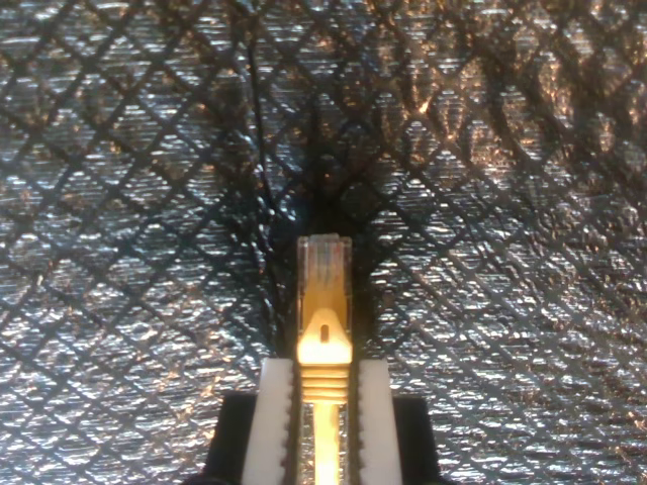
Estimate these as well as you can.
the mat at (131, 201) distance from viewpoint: 126 mm
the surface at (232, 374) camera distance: 144 mm
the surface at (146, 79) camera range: 117 mm
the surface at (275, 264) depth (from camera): 135 mm
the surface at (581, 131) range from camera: 128 mm
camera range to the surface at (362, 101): 122 mm
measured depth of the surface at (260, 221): 131 mm
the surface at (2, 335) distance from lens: 135 mm
